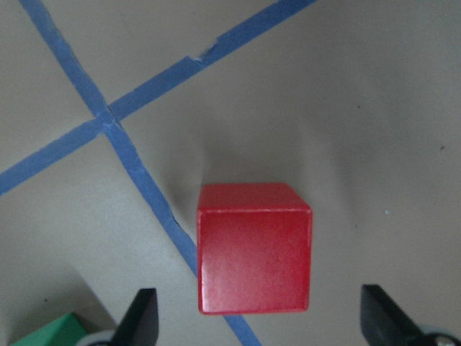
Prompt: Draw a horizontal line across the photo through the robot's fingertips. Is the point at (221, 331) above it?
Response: No.

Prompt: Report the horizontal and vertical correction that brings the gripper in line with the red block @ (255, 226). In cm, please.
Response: Approximately 0.2 cm to the left and 3.7 cm up.

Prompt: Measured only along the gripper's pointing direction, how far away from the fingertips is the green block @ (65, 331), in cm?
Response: Around 1.9 cm to go.

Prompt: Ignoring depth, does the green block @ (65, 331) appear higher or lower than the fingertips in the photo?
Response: In the photo, the green block @ (65, 331) appears lower than the fingertips.

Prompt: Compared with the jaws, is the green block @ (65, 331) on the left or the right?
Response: It's left for the green block @ (65, 331).

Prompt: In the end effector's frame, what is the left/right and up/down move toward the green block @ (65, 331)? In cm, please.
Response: Aligning the claw with the green block @ (65, 331) in the gripper frame takes 10.3 cm to the left and 3.1 cm down.

